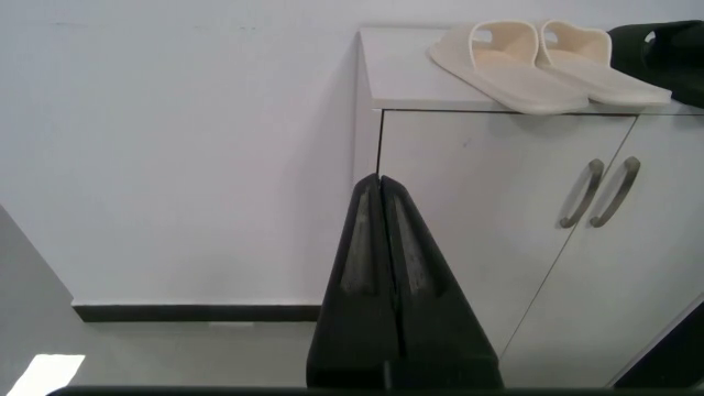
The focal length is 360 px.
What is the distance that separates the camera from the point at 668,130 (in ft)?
0.867

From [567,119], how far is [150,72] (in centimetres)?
44.3

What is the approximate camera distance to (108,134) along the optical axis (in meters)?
0.479

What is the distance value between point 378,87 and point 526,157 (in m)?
0.127

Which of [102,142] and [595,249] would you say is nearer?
[595,249]

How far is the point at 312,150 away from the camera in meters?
0.495

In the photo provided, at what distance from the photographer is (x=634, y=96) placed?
9.02 inches

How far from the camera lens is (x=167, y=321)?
2.337 feet

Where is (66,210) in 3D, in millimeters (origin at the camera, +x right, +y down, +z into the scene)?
(-452, 10, 565)

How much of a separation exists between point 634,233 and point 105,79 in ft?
1.978

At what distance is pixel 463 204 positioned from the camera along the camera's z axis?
307mm

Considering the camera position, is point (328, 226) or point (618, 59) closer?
point (618, 59)

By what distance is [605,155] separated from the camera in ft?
0.913

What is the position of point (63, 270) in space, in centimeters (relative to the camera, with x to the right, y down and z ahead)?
(-53.3, 12.2, 65.9)

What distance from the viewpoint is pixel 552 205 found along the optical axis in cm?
31.0

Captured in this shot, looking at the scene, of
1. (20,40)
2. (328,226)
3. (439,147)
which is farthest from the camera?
(328,226)

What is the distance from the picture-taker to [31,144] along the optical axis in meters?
0.489

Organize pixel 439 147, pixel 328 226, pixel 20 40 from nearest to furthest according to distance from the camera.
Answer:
pixel 439 147
pixel 20 40
pixel 328 226

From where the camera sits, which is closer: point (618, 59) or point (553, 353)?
point (618, 59)

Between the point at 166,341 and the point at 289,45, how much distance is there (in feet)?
1.948

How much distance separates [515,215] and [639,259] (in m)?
0.159

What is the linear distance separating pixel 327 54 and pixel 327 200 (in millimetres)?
218

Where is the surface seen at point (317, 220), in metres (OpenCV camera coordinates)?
(-0.053, 0.026, 0.580)
